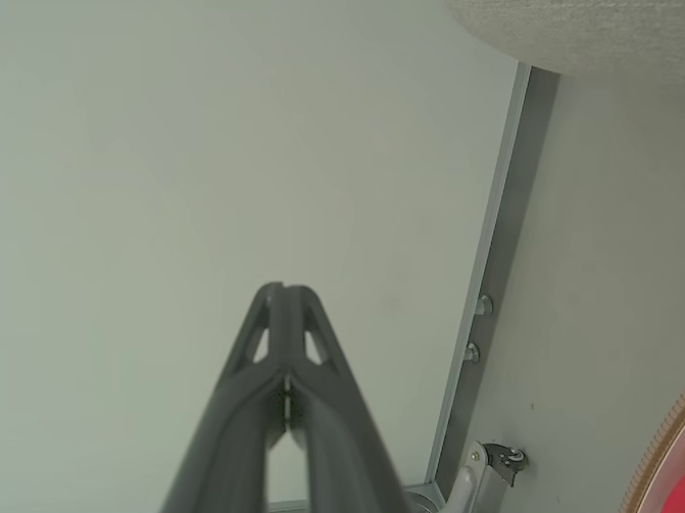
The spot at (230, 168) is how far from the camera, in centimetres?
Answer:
69.7cm
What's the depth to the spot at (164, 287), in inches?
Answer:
29.4in
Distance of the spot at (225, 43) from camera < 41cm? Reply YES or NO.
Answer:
NO
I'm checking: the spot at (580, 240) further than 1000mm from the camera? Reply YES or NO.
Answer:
NO
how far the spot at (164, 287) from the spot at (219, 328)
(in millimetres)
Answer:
117mm
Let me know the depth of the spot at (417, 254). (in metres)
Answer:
0.838m
